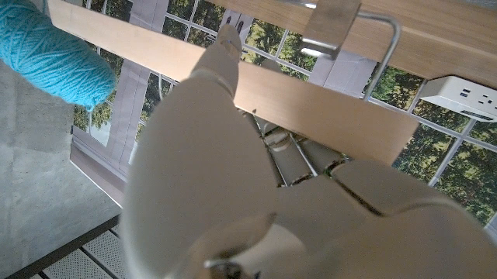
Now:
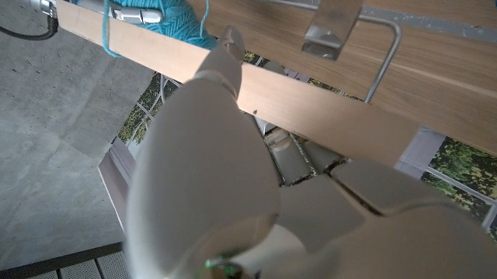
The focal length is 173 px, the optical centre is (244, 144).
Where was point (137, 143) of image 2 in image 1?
[99, 128]
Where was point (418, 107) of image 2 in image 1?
[351, 40]
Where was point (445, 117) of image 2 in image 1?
[372, 47]
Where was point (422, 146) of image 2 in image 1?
[358, 75]
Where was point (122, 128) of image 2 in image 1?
[74, 115]
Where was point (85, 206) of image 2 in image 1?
[77, 195]
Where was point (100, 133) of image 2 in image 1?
[53, 127]
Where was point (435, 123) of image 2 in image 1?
[366, 52]
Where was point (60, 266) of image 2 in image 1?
[81, 244]
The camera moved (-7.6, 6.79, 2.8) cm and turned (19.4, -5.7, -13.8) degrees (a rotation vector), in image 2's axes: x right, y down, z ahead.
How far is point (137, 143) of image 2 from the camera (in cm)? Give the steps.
In image 1: (99, 128)
Lens distortion: small
With the camera's turn undone = (99, 128) rotated by (-19.4, 5.7, 13.8) degrees = (127, 156)
Disparity in y = 156 - 143 = 13 px
Pixels from centre = 156 - 144 = 12 px
Depth = (focal length * move down - pixels from centre * move ahead) / disparity = (173 * 6.79 - 12 * 2.8) / 13 = (1174.67 - 33.6) / 13 = 1141.07 / 13 = 87.8 cm
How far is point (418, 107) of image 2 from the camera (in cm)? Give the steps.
In image 1: (351, 40)
Lens distortion: small, but non-square pixels can throw off triangulation
Depth: about 41.3 cm
